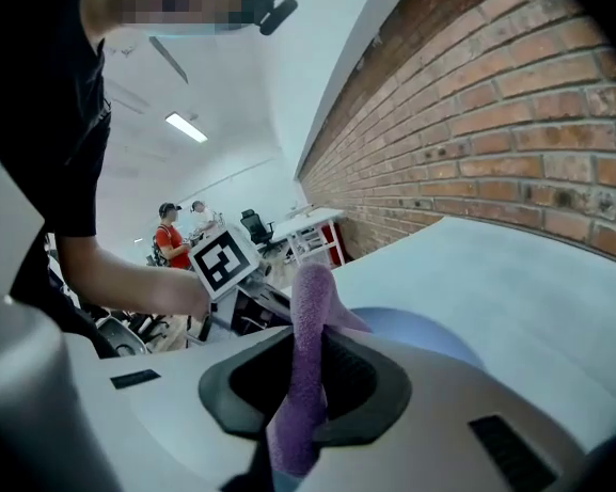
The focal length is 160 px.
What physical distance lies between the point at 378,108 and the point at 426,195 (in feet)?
1.338

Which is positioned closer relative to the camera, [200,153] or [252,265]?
[252,265]

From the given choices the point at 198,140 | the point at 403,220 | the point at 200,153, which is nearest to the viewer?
the point at 403,220

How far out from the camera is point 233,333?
17.3 centimetres

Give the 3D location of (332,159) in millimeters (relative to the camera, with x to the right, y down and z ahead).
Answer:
(200, -708, 1221)

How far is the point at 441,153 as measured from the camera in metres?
0.365

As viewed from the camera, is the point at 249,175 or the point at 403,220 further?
the point at 249,175

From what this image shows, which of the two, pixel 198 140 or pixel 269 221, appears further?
pixel 269 221

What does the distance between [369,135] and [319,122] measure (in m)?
0.473

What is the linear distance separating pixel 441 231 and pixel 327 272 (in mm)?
441

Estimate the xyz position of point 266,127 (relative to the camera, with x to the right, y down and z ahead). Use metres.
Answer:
(-0.913, -2.596, 3.023)

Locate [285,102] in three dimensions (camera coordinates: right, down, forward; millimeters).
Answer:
(-223, -1417, 1286)

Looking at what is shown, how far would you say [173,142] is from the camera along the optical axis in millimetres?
2297

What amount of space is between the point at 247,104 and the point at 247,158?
3.660 ft

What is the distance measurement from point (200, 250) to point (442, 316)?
31.7 centimetres

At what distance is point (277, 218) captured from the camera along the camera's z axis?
3.459m

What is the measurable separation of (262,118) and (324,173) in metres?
2.668

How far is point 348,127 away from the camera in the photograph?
2.592 ft

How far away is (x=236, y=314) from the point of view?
0.548 ft

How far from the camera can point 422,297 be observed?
21.9cm

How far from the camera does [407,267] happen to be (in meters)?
0.303

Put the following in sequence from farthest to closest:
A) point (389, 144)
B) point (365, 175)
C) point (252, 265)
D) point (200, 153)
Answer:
point (200, 153)
point (365, 175)
point (389, 144)
point (252, 265)

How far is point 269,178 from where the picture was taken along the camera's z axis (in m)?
3.289
